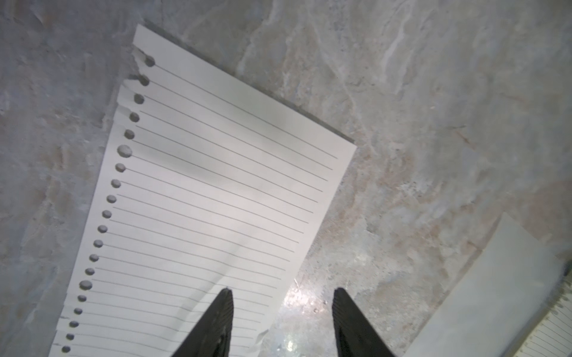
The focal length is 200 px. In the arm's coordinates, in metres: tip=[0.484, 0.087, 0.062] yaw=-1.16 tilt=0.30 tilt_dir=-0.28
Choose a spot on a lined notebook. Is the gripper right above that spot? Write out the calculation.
Lined notebook: at (221, 174)
Where the gripper would land: (268, 234)
Offset right in the picture: about -0.030 m
Offset up in the picture: about 0.045 m
Picture right, in the arm's axes = (cos(yaw), sin(yaw)) = (cos(-1.16), sin(-1.16)) = (0.399, -0.917)
Picture up, in the arm's axes = (-sin(yaw), cos(yaw)) = (0.917, 0.399)
Move = offset right * picture right + offset up * picture up = -0.030 * (0.399, -0.917) + 0.045 * (0.917, 0.399) = (0.029, 0.045) m
Target = tip + move = (0.484, 0.087) + (0.029, 0.045) = (0.513, 0.132) m
Length of the move = sqrt(0.029^2 + 0.045^2) = 0.054 m
Lined up (within 0.02 m)? 0.054 >= 0.02, so no
